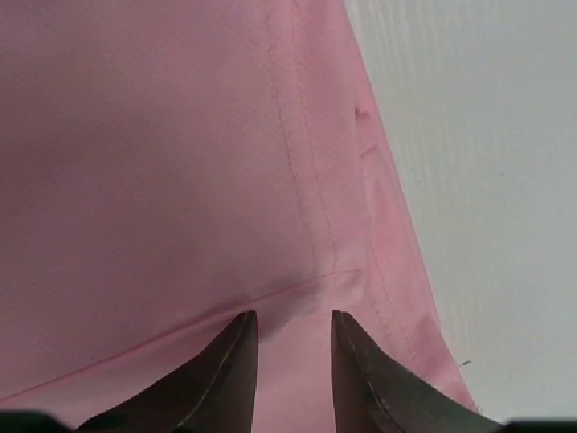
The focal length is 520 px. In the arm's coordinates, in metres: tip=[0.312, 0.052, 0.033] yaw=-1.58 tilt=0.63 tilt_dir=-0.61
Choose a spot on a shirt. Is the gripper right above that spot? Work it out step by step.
Shirt: at (110, 138)
Spot straight below the gripper: (271, 300)
Gap right in the picture ≈ -0.042 m
Gap up in the picture ≈ 0.054 m
Picture right, in the arm's axes = (cos(yaw), sin(yaw)) = (cos(-1.58), sin(-1.58)) = (-0.009, -1.000)
Picture up, in the arm's axes = (-sin(yaw), cos(yaw)) = (1.000, -0.009)
Move = gap right · picture right + gap up · picture up = -0.042 · (-0.009, -1.000) + 0.054 · (1.000, -0.009) = (0.054, 0.042) m
Target = tip + move = (0.312, 0.052) + (0.054, 0.042) = (0.366, 0.094) m
Length of the move = √(0.054² + 0.042²) = 0.068 m
Lined up (within 0.02 m)? 0.068 ≥ 0.02, so no
